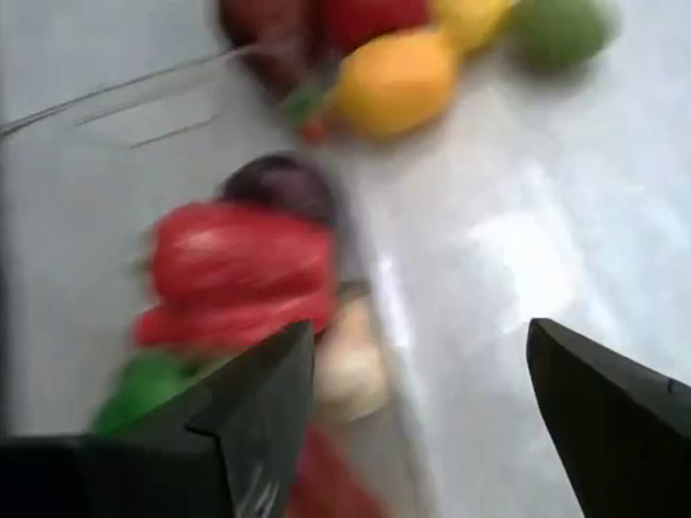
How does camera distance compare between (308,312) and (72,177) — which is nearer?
(308,312)

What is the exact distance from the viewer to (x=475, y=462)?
24.1 centimetres

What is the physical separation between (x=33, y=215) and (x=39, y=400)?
0.429 ft

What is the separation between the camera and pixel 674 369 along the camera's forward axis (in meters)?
0.230

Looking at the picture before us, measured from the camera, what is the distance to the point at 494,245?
10.60 inches

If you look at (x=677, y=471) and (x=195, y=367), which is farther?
(x=195, y=367)

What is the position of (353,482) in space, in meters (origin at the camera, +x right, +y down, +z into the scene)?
(0.005, 0.118, 0.246)

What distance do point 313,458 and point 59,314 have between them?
0.687ft

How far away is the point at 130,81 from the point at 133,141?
0.053 metres

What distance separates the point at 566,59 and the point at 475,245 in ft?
0.407

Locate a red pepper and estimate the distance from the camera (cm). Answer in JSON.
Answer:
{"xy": [236, 274], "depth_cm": 19.5}

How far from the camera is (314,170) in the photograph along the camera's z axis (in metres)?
0.254

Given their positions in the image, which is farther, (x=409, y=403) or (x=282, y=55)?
(x=282, y=55)

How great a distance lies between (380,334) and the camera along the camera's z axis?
0.271 metres

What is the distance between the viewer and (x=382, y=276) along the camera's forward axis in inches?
11.01

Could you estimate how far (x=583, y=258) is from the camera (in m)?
0.255

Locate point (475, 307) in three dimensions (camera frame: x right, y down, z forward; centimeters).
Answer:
(7.4, 2.7, 26.2)

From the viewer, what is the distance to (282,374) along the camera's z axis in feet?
0.276
